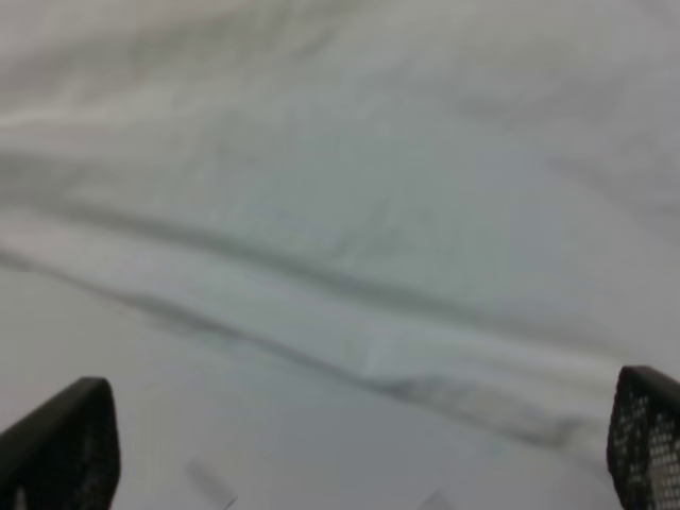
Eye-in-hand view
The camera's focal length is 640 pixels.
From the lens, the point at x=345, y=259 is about 31 cm away.
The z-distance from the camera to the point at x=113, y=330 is 34 cm.
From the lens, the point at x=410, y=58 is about 31 cm away.
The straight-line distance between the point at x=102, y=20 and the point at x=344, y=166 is 16 cm.
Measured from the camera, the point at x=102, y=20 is 35 cm away.
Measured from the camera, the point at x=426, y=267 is 30 cm away.
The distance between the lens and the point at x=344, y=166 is 31 cm.
